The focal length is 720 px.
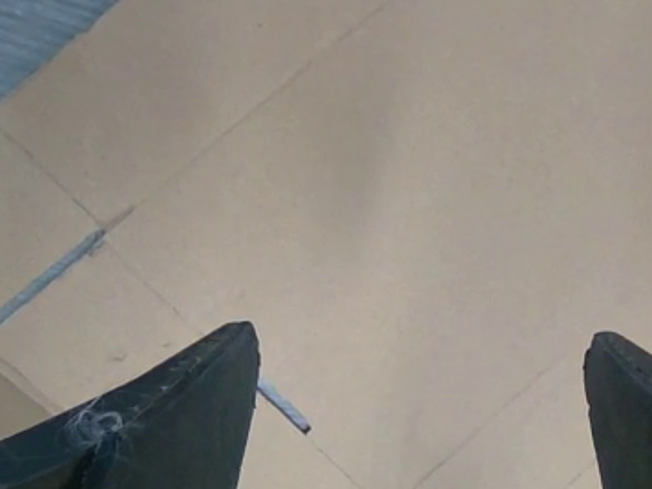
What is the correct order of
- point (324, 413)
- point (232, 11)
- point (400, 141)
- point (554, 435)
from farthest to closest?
point (554, 435) → point (324, 413) → point (400, 141) → point (232, 11)

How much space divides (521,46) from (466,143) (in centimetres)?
4.7

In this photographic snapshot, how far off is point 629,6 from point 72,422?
0.961 feet

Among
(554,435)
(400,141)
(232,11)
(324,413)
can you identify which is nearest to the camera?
(232,11)

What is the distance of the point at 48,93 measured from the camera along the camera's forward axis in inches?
10.88

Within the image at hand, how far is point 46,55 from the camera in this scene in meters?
0.27

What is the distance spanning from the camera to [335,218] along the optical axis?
30.3cm

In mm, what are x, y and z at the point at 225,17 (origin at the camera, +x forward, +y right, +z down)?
(279, -37, -86)

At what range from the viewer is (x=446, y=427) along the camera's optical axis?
333mm

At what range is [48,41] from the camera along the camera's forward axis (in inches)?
10.75

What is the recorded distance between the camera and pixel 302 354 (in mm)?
314

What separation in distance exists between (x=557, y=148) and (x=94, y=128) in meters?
0.19

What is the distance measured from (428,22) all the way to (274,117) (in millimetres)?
74

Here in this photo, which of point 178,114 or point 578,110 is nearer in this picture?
point 178,114

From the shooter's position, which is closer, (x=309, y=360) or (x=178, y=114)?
(x=178, y=114)

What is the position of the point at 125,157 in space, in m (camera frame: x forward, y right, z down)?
(0.286, -0.076, -0.033)

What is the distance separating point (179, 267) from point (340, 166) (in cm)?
7.6

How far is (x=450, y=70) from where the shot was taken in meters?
0.30

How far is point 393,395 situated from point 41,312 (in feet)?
0.49

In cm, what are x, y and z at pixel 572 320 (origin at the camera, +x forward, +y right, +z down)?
(33.1, 11.8, 3.6)

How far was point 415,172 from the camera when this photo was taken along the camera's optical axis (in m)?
0.30

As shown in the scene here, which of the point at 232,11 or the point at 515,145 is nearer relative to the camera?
the point at 232,11

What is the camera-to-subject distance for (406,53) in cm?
29.2
